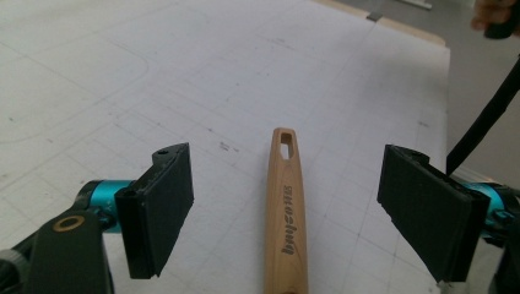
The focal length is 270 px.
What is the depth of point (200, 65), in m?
0.27
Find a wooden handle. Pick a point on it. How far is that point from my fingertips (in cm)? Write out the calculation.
Where the fingertips would meet: pixel (284, 161), depth: about 11.2 cm
Wooden handle: pixel (286, 281), depth: about 12.5 cm
Forward = object depth - fingertip depth = 12.5 - 11.2 = 1.3 cm
Right of the fingertips: about 0.2 cm
Down from the fingertips: about 5.8 cm
Straight-line distance = sqrt(forward^2 + right^2 + down^2) = sqrt(1.3^2 + 0.2^2 + 5.8^2) = 5.9 cm
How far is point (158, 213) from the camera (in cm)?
7.2
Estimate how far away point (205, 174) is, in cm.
18.4
